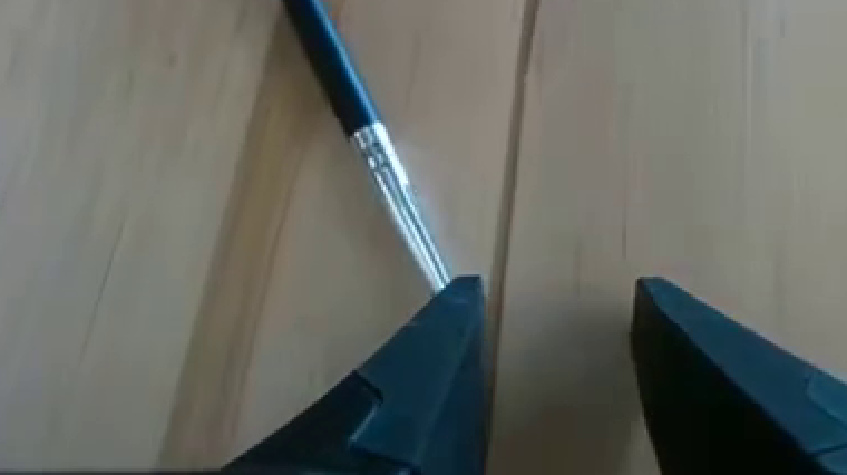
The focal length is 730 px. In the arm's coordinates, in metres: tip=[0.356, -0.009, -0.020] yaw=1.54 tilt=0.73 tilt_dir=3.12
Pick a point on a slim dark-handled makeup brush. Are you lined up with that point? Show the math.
Slim dark-handled makeup brush: at (324, 50)
Spot straight below the gripper: (572, 318)
Gap right in the picture ≈ -0.039 m
Gap up in the picture ≈ 0.041 m
Picture right, in the arm's axes = (cos(yaw), sin(yaw)) = (cos(1.54), sin(1.54)) = (0.031, 1.000)
Picture up, in the arm's axes = (-sin(yaw), cos(yaw)) = (-1.000, 0.031)
Move = gap right * picture right + gap up * picture up = -0.039 * (0.031, 1.000) + 0.041 * (-1.000, 0.031) = (-0.042, -0.038) m
Target = tip + move = (0.356, -0.009) + (-0.042, -0.038) = (0.314, -0.047) m
Distance to move = sqrt((-0.042)^2 + (-0.038)^2) = 0.057 m
Lined up (within 0.02 m)? 0.057 >= 0.02, so no
